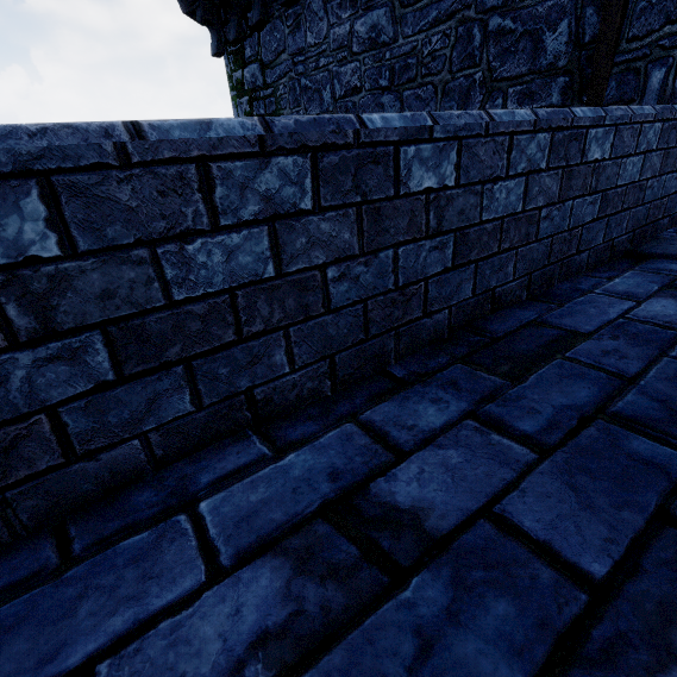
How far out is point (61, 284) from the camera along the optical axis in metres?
0.94

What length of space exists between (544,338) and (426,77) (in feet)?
13.6

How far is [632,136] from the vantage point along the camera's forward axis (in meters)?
2.63

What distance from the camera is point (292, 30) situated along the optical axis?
634 centimetres

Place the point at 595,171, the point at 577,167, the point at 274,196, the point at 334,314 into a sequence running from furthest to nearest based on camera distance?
the point at 595,171 → the point at 577,167 → the point at 334,314 → the point at 274,196

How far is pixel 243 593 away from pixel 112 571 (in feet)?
1.17

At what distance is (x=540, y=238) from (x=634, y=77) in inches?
77.5

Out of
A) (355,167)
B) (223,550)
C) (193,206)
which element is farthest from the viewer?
(355,167)

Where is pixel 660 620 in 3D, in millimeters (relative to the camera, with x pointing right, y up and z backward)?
(656, -576, -776)

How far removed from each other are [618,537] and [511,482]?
0.27m

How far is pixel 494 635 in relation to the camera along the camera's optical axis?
75 centimetres

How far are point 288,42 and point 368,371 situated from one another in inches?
276

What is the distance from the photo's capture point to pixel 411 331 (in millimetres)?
1835

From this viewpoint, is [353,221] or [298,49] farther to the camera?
[298,49]

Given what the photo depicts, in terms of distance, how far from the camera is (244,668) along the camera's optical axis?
2.40ft

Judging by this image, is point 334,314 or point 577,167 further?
point 577,167

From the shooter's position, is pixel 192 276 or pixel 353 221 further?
pixel 353 221

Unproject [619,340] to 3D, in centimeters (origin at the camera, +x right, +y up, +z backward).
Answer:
(133, -2, -186)

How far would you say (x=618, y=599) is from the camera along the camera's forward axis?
82 cm

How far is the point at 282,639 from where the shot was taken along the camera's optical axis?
0.78 meters

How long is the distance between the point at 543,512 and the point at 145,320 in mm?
1223

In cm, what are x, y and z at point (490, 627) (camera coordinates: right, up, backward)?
(31, -59, -76)

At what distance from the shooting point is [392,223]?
156cm
